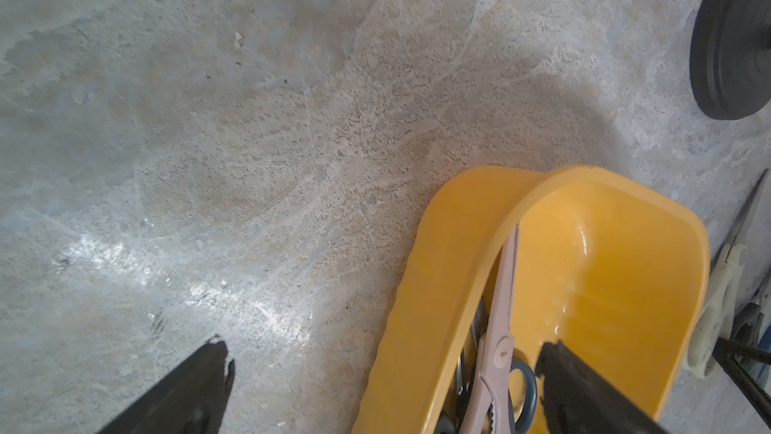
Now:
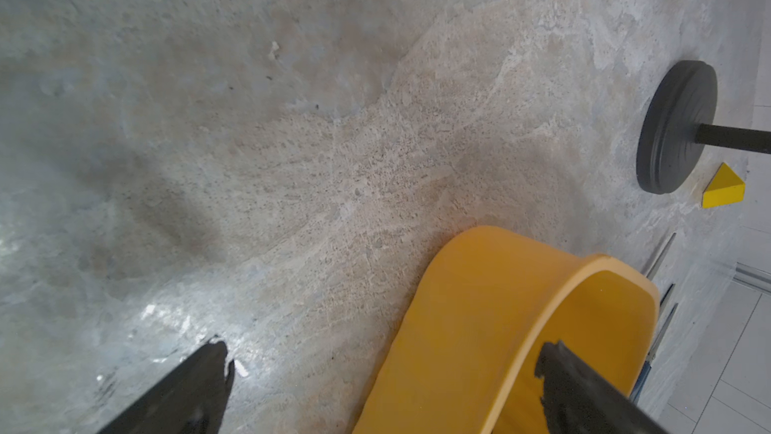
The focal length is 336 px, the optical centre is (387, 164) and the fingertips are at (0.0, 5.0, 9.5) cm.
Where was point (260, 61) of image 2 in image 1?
[228, 51]
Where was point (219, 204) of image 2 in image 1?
[217, 174]
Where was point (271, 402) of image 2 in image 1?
[295, 345]
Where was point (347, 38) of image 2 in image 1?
[302, 17]
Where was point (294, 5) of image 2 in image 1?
out of view
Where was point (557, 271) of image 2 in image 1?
[524, 187]
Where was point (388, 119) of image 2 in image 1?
[357, 83]
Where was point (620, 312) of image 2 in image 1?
[651, 248]
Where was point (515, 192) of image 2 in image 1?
[522, 137]
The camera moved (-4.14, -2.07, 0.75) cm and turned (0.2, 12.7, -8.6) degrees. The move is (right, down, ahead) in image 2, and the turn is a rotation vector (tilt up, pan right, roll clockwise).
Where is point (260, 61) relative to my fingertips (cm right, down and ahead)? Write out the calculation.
Match in image 1: (228, 51)
Lens distortion: small
With the camera's turn undone = (228, 51) rotated by (-0.2, -12.7, 8.6) degrees = (148, 5)
Disparity in x = 148 - 260 = -112 px
Pixels from centre = 148 - 387 = -239 px
Depth = (focal length · move right - pixels from centre · move ahead) / disparity = (336 · (-4.14) - (-239) · 0.75) / (-112) = (-1391.04 - (-179.25)) / (-112) = -1211.79 / (-112) = 10.8 cm
Right of the camera ≈ -4.1 cm
Down from the camera ≈ -3.1 cm
From the fingertips = (right, down, depth) - fingertips = (-4.1, -3.1, 10.8) - (0.0, 5.0, 9.5) = (-4.1, -8.1, 1.3) cm
Between the fingers? no
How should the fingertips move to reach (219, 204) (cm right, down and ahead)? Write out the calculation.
Match in image 1: (217, 174)
Lens distortion: small
With the camera's turn undone = (217, 174) rotated by (-0.2, -12.7, 8.6) degrees = (110, 141)
Disparity in x = 110 - 219 = -109 px
Pixels from centre = 110 - 387 = -277 px
Depth = (focal length · move right - pixels from centre · move ahead) / disparity = (336 · (-4.14) - (-277) · 0.75) / (-109) = (-1391.04 - (-207.75)) / (-109) = -1183.29 / (-109) = 10.9 cm
Right of the camera = (x - centre x) · depth / focal length = (219 - 387) · 10.9 / 336 = -5.5 cm
Down from the camera = (y - centre y) · depth / focal length = (204 - 164) · 10.9 / 336 = 1.3 cm
From the fingertips = (right, down, depth) - fingertips = (-5.5, 1.3, 10.9) - (0.0, 5.0, 9.5) = (-5.5, -3.7, 1.4) cm
Between the fingers? no
